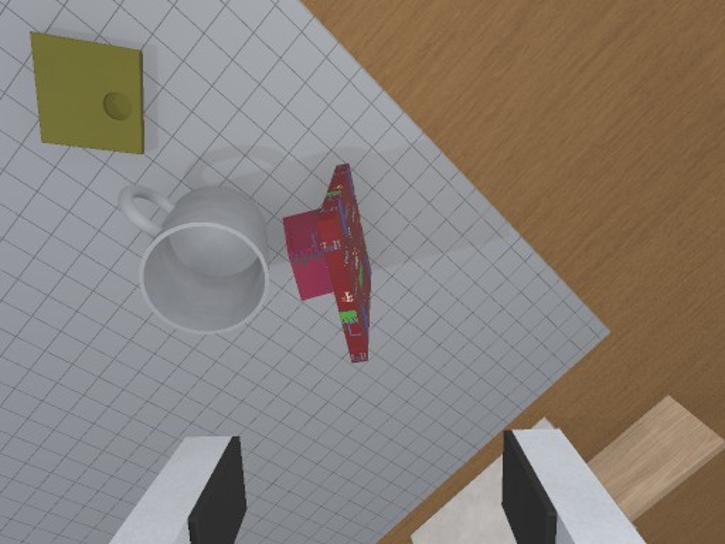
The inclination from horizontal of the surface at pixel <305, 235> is 90 degrees.
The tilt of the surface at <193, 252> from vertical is 90 degrees.
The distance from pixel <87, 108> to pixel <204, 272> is 16 centimeters.
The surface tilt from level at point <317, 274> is 0 degrees.
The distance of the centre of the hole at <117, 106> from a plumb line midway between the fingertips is 15 centimeters.
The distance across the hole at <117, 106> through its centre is 2 centimeters.
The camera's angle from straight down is 27 degrees.
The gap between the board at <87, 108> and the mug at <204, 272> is 3 centimeters.
